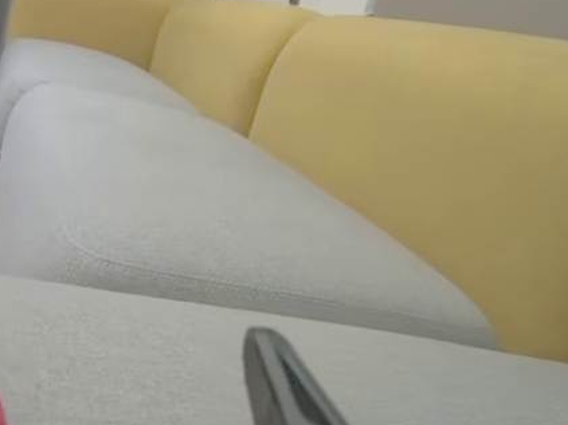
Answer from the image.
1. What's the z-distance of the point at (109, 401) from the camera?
1.0 ft
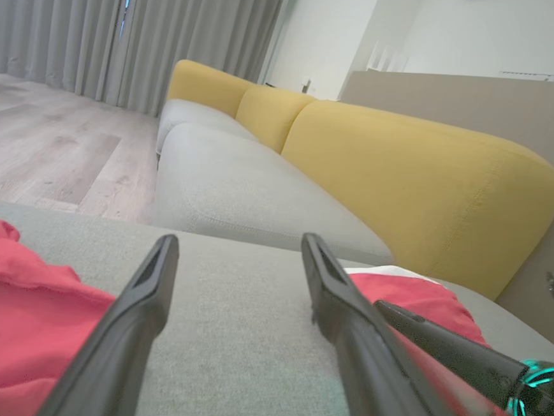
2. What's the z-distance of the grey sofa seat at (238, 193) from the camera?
2.3 ft
